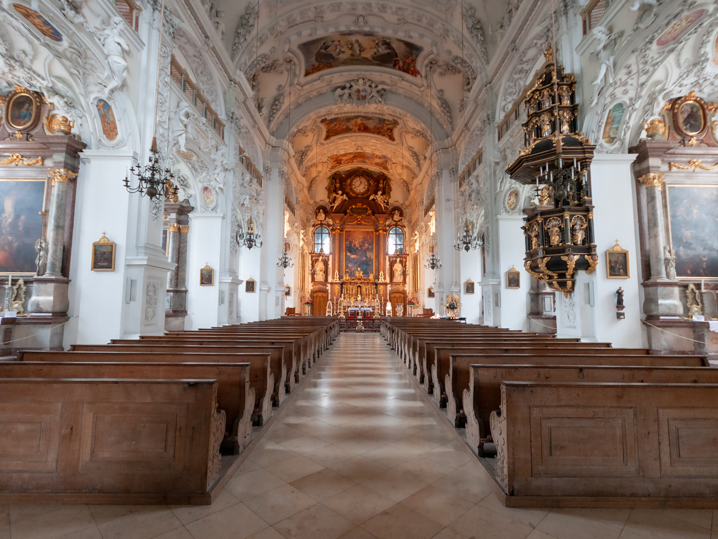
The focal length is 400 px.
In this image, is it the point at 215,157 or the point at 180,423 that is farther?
the point at 215,157

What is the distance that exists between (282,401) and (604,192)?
628 centimetres

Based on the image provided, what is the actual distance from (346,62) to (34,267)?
13083 mm

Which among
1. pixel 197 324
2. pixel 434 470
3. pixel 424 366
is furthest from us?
pixel 197 324

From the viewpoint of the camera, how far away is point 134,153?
282 inches

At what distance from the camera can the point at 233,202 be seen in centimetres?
1231

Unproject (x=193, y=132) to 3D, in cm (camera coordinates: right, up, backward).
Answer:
(-402, 334, -974)

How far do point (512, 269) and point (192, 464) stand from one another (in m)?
9.98

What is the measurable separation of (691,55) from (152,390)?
9.11 meters

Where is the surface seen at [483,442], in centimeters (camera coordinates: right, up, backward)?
(98, -137, -316)

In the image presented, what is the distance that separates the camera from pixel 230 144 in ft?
39.3

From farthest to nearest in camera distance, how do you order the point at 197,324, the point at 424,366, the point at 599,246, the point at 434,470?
the point at 197,324 > the point at 599,246 > the point at 424,366 > the point at 434,470

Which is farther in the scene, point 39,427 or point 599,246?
point 599,246

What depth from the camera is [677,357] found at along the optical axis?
3.76 metres

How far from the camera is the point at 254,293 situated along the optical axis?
14489 mm

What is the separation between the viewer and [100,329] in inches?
268

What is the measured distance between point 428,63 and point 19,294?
14.2m

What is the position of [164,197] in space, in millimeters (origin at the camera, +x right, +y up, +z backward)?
(-4078, 1514, -8420)

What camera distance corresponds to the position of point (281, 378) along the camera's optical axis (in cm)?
487

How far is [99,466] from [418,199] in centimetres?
2334

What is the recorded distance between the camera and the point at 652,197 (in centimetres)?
765

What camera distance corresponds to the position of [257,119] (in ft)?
49.3

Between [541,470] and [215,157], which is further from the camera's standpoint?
[215,157]
